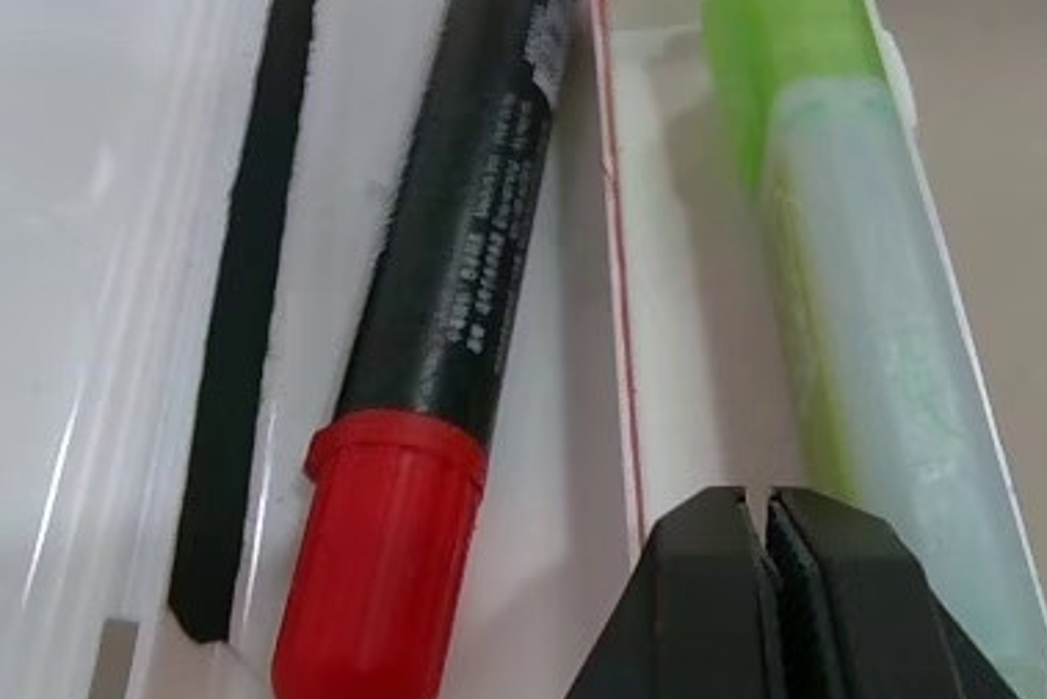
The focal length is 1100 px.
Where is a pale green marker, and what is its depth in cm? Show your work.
Pixel: (890, 404)
Opposite edges: (790, 365), (960, 316)
Apparent size = sqrt((960 - 790)^2 + (365 - 316)^2) = 177 px
Physical size: about 1.9 cm
Distance from the camera = focal length * physical size / apparent size = 1100 * 1.9 / 177 = 11.8 cm
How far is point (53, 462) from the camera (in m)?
0.114
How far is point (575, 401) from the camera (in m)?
0.134
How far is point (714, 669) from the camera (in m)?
0.070
